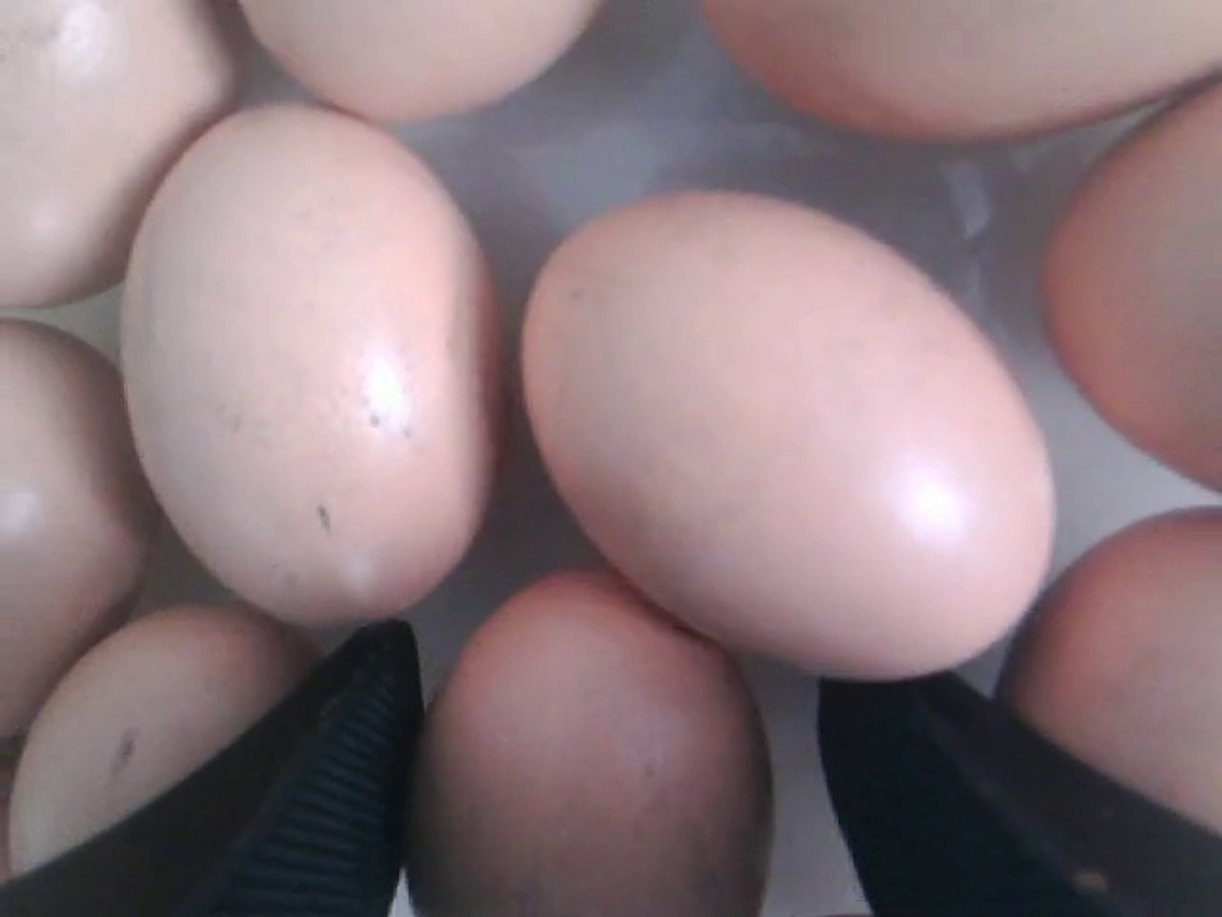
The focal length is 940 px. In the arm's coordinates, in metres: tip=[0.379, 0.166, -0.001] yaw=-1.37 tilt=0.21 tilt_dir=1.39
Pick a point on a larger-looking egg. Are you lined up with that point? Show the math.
Larger-looking egg: pixel (783, 430)
Where the gripper would land: (620, 684)
Error right in the image ≈ 0.018 m
Error up in the image ≈ 0.043 m
Image right, in the arm's axes = (cos(yaw), sin(yaw)) = (cos(-1.37), sin(-1.37)) = (0.199, -0.980)
Image up, in the arm's axes = (-sin(yaw), cos(yaw)) = (0.980, 0.199)
Move = error right × image right + error up × image up = 0.018 × (0.199, -0.980) + 0.043 × (0.980, 0.199) = (0.046, -0.009) m
Target = tip + move = (0.379, 0.166) + (0.046, -0.009) = (0.425, 0.157) m
Distance to move = √(0.046² + (-0.009)²) = 0.047 m
Lined up (within 0.02 m)? 0.047 ≥ 0.02, so no
